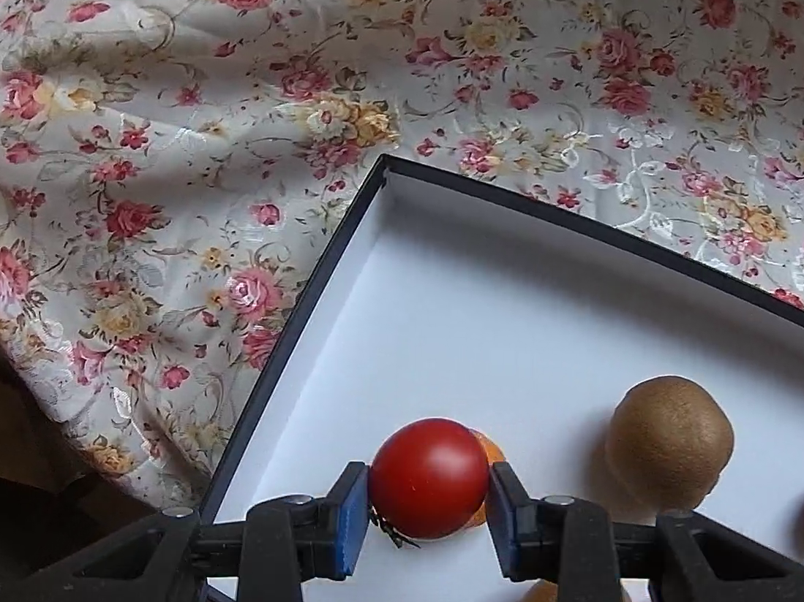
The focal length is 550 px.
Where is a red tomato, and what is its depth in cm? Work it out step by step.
Location: (429, 473)
Edges: (388, 522), (471, 432)
Apparent size = √((471 - 388)² + (522 - 432)²) = 122 px
True size ≈ 3.3 cm
Distance from the camera = focal length × true size / apparent size = 550 × 3.3 / 122 = 14.9 cm
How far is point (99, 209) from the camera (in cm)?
22.0
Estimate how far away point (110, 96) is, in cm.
19.3
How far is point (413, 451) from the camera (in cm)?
14.1
